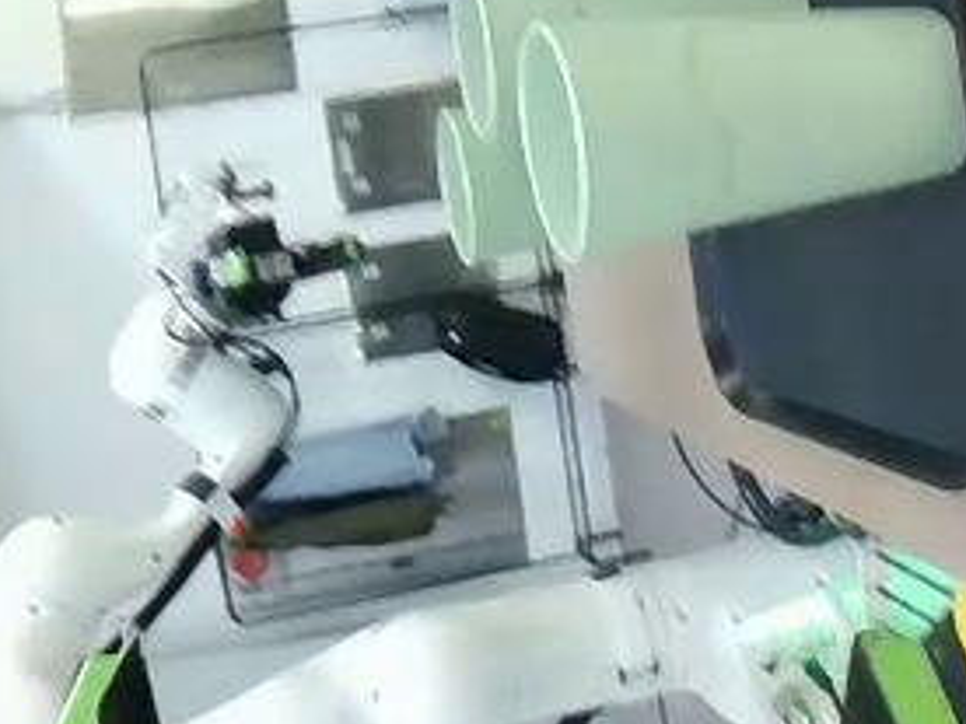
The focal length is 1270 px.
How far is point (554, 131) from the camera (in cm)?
48.3
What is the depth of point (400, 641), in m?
0.949
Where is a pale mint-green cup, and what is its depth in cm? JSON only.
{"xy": [666, 127], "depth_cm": 41.5}
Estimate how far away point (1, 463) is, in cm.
423.1
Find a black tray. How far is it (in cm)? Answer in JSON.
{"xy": [855, 316], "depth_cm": 58.2}
